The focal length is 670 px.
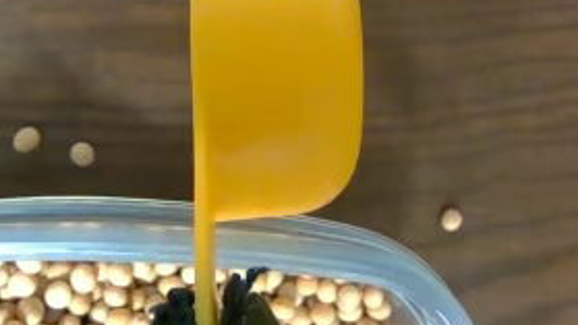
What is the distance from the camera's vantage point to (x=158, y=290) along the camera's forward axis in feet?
0.564

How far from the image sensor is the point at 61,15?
0.195 metres

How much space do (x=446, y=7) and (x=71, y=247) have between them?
150 mm

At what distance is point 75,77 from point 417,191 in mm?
121

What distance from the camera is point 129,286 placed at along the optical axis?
17.1 cm

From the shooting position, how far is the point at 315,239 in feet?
0.510

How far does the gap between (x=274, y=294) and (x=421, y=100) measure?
0.293 ft

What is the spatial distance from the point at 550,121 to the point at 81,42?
0.163 m

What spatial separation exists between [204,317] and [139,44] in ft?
0.442

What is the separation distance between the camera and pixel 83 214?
14.2 centimetres

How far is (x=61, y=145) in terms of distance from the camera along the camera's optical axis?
20.2 centimetres

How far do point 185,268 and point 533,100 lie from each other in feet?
0.461

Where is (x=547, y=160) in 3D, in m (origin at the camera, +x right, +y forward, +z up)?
(0.090, 0.252, 0.001)

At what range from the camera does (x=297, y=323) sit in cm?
18.5

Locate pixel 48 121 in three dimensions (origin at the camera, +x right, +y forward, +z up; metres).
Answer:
(-0.074, 0.200, 0.013)

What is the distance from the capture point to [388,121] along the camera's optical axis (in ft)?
0.759

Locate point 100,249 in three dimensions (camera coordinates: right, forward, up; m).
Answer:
(-0.041, 0.144, -0.019)

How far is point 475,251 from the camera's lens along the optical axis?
250 millimetres
